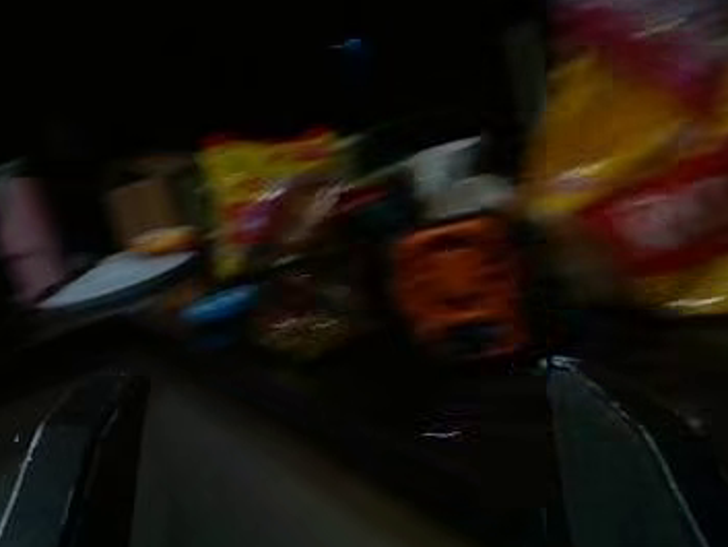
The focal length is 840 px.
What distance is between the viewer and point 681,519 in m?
0.08

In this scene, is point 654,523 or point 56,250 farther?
point 56,250

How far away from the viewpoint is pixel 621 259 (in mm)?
488

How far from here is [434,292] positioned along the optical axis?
48.7 centimetres

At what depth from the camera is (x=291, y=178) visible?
0.94 metres

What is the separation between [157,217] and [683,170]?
888 mm

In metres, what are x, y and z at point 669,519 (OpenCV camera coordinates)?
(0.028, 0.022, 0.079)

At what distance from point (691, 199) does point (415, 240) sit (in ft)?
0.48

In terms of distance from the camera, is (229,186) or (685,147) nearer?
(685,147)

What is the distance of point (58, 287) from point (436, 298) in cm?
77.3

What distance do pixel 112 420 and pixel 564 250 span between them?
0.46 meters

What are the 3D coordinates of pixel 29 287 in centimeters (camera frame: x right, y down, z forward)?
(-46.8, 2.0, 112.9)

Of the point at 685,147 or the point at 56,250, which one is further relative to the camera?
the point at 56,250

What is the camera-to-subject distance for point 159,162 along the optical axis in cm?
123.6

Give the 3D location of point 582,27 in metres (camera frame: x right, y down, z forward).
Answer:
(0.127, -0.145, 0.505)

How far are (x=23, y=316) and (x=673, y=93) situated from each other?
858 mm

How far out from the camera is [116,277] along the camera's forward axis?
1.09 metres

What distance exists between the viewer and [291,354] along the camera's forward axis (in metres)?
0.62

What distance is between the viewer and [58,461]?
0.08m

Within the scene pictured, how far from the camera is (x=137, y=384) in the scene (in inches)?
3.43

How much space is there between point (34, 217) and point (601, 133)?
2.805 ft

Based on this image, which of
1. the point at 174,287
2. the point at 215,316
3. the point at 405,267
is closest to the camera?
the point at 405,267

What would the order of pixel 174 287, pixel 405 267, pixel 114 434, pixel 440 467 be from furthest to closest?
pixel 174 287, pixel 405 267, pixel 440 467, pixel 114 434
